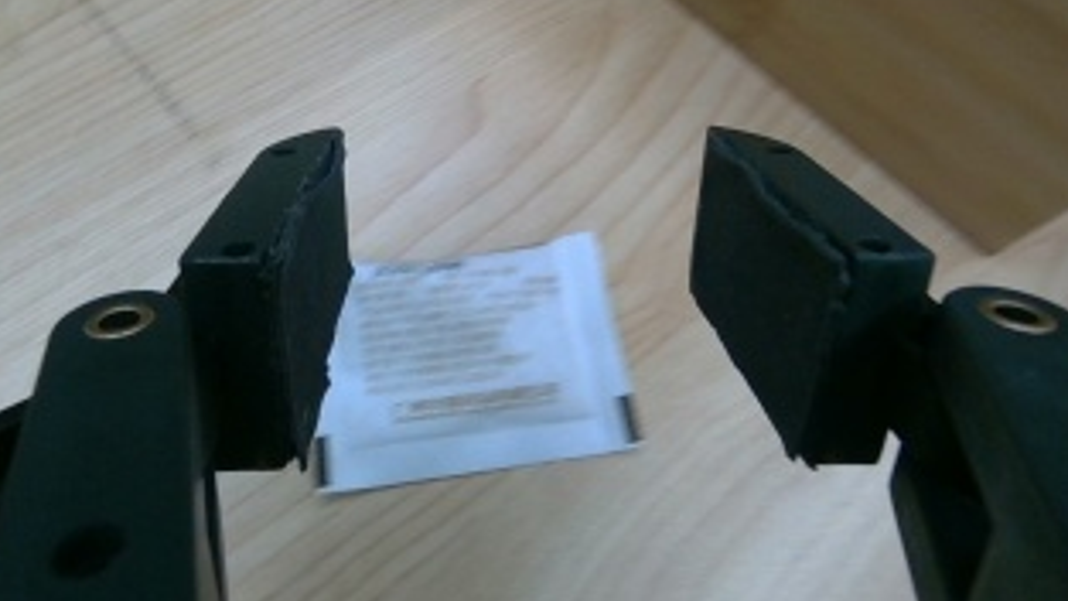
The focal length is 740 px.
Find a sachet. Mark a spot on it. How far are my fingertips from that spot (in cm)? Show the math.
Where the fingertips would meet: pixel (507, 173), depth ~ 10.8 cm
Sachet: pixel (486, 343), depth ~ 16.6 cm
Forward = object depth - fingertip depth = 16.6 - 10.8 = 5.8 cm
Right of the fingertips ~ -0.2 cm
Down from the fingertips ~ 3.5 cm
Total distance = sqrt(forward**2 + right**2 + down**2) = sqrt(5.8**2 + (-0.2)**2 + 3.5**2) = 6.8 cm
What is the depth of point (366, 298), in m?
0.165
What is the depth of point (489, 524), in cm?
15.0
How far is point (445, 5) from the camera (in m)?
0.217
